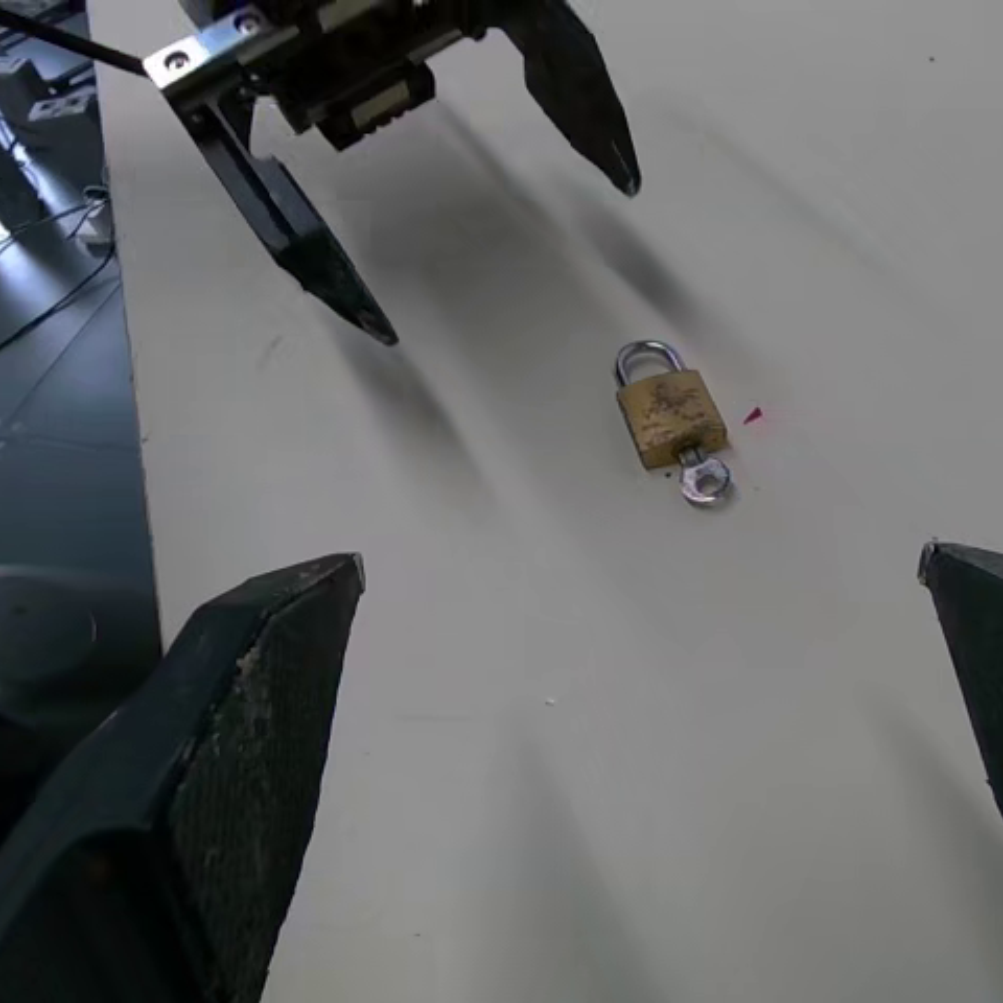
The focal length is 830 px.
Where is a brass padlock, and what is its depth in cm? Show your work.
Pixel: (669, 412)
Edge pixels: (634, 442), (713, 403)
Size in the image = sqrt((713 - 634)**2 + (442 - 403)**2) = 88 px
True size ~ 2.4 cm
Depth = focal length * true size / size in the image = 830 * 2.4 / 88 = 22.6 cm
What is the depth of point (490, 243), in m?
0.287
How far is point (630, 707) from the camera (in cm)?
18.3
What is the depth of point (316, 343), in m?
0.268
